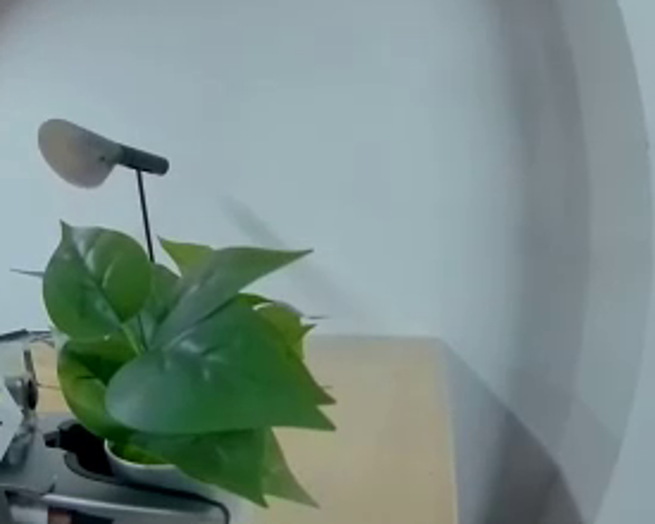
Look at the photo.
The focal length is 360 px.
the point at column 20, row 194 depth estimate = 1130 millimeters
the point at column 44, row 472 camera range = 111 millimeters
foreground pick, the point at column 225, row 41 vs the point at column 503, row 222 = The point at column 503, row 222
the point at column 401, row 117 range from camera = 799 millimeters
sensor-to-point at column 439, row 184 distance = 784 millimeters
the point at column 391, row 167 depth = 807 millimeters
distance between the point at column 44, row 472 and the point at column 225, row 41 = 1040 millimeters
the point at column 401, row 117–the point at column 439, row 184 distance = 162 millimeters
